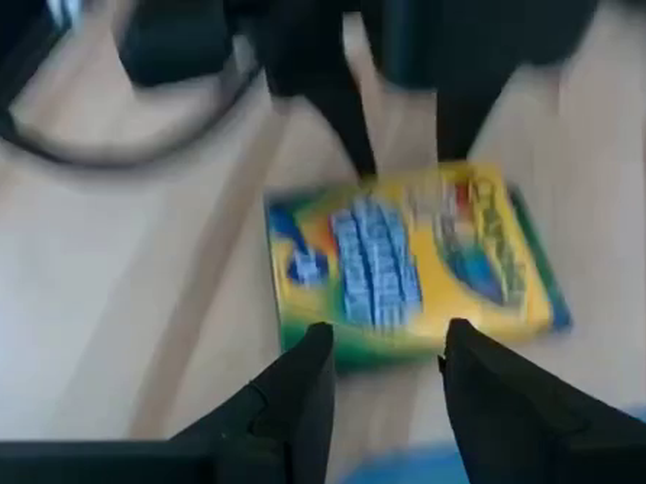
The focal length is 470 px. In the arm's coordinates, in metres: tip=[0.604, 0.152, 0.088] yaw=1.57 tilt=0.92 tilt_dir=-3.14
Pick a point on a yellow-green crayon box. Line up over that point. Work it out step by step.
Yellow-green crayon box: pixel (407, 252)
Going straight down, the gripper lands at: (372, 428)
Offset right in the picture ≈ 0.012 m
Offset up in the picture ≈ 0.050 m
Picture right, in the arm's axes = (cos(yaw), sin(yaw)) = (cos(1.57), sin(1.57)) = (0.001, 1.000)
Picture up, in the arm's axes = (-sin(yaw), cos(yaw)) = (-1.000, 0.001)
Move = offset right × picture right + offset up × picture up = 0.012 × (0.001, 1.000) + 0.050 × (-1.000, 0.001) = (-0.050, 0.012) m
Target = tip + move = (0.604, 0.152) + (-0.050, 0.012) = (0.554, 0.164) m
Length of the move = √((-0.050)² + 0.012²) = 0.051 m
Lined up before moving (within 0.02 m)? 0.051 ≥ 0.02, so no
